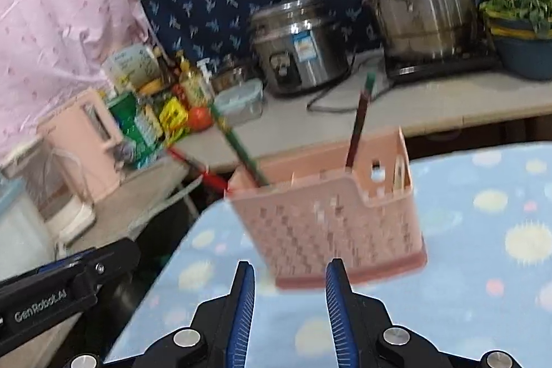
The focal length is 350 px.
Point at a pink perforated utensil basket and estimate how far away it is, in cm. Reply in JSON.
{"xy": [319, 211], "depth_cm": 33.3}
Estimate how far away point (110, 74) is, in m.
1.05
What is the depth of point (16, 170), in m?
0.54
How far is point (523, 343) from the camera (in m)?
0.23
